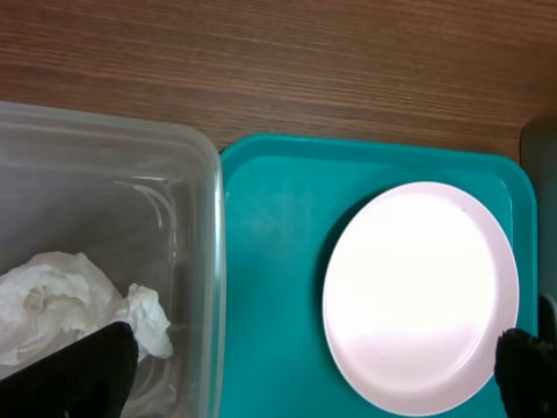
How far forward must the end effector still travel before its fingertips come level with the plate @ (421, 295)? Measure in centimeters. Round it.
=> 19 cm
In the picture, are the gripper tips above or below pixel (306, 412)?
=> above
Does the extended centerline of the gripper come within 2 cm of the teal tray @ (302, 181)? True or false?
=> false
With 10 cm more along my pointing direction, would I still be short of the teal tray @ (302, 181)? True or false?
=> true
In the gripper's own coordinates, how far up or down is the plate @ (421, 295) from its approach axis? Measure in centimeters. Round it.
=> 14 cm down
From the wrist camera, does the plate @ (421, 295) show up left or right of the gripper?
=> right
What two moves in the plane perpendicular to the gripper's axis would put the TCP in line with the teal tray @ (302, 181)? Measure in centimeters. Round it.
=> 1 cm left, then 4 cm down
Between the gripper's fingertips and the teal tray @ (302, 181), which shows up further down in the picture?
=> the gripper's fingertips
